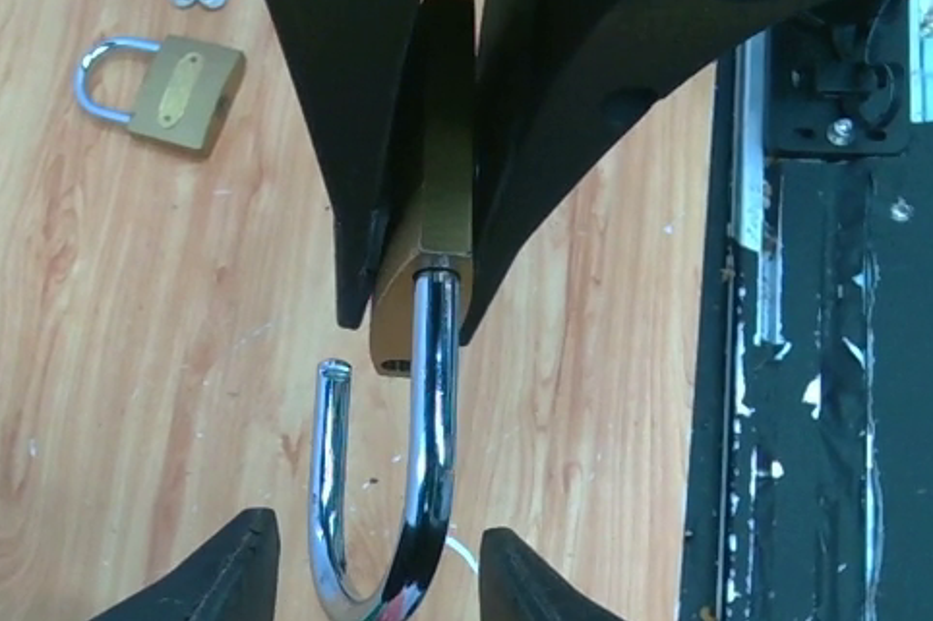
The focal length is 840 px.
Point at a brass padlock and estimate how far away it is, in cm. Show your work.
Position in the image: (196, 70)
Opposite edges: (141, 136), (172, 34)
Span in the image = sqrt((172 - 141)^2 + (136 - 34)^2) = 107 px
Real span: about 6.6 cm
Depth = focal length * real span / span in the image = 840 * 6.6 / 107 = 51.8 cm
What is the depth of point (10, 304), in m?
0.488
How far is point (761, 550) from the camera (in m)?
0.403
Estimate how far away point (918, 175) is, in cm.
42.6
